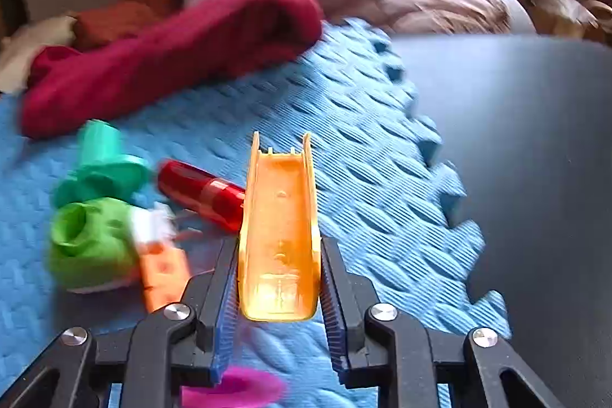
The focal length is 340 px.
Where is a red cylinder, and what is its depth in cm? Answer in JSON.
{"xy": [203, 193], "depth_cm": 18.5}
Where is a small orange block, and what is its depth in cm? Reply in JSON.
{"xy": [161, 274], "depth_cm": 15.7}
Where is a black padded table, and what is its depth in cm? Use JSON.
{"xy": [564, 157], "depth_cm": 20.8}
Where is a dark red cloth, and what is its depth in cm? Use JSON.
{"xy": [175, 51], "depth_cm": 26.2}
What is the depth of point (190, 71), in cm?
27.3
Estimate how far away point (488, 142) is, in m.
0.229
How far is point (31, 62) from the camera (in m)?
0.354
